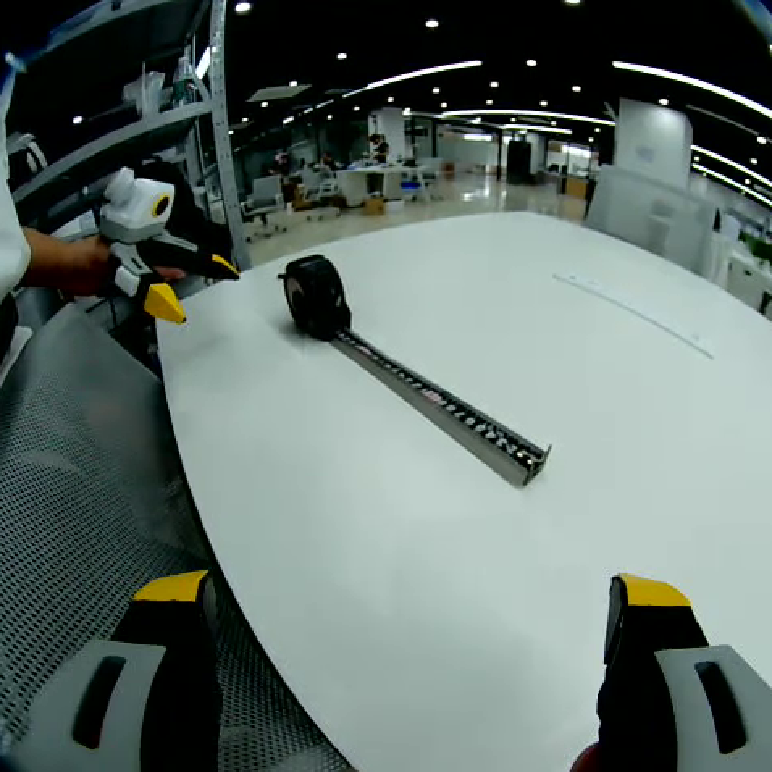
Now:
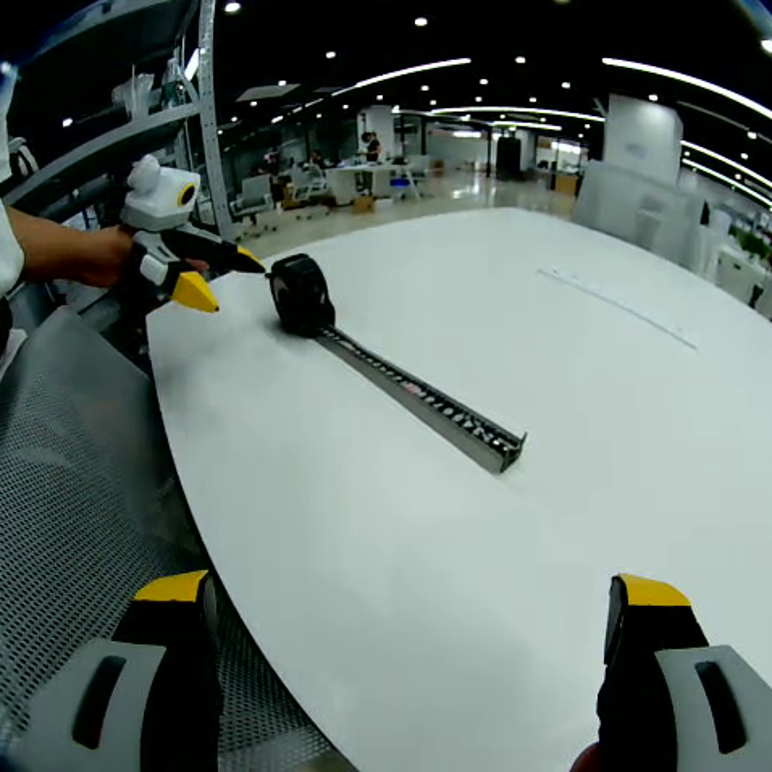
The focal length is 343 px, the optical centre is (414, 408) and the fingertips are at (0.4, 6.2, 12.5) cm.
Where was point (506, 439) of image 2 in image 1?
[530, 451]
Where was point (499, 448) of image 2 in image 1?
[523, 460]
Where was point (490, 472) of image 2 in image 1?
[512, 484]
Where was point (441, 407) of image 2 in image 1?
[463, 417]
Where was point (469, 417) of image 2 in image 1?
[491, 427]
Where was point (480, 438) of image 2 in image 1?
[503, 449]
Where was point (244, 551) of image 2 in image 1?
[248, 553]
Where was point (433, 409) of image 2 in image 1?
[454, 418]
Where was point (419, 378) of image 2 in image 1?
[439, 386]
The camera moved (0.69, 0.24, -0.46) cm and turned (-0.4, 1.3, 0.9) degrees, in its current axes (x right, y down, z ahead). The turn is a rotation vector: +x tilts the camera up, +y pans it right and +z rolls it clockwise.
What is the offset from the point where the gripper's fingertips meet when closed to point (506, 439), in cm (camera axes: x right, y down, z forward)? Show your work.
In image 1: (530, 451)
Lens distortion: too large to triangulate
Depth ≈ 23.0 cm
Right of the camera ≈ 6.4 cm
Down from the camera ≈ 2.1 cm
From the fingertips = (right, down, depth) - fingertips = (6.4, 2.1, 23.0) - (0.4, 6.2, 12.5) = (6.0, -4.1, 10.5) cm
Between the fingers? no
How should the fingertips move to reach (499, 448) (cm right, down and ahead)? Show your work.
In image 1: (523, 460)
Lens distortion: too large to triangulate
Depth ≈ 22.4 cm
Right of the camera = (x - centre x) * depth / focal length = (499 - 414) * 22.4 / 343 = 5.6 cm
Down from the camera = (y - centre y) * depth / focal length = (448 - 408) * 22.4 / 343 = 2.6 cm
From the fingertips = (right, down, depth) - fingertips = (5.6, 2.6, 22.4) - (0.4, 6.2, 12.5) = (5.2, -3.6, 9.9) cm
Between the fingers? no
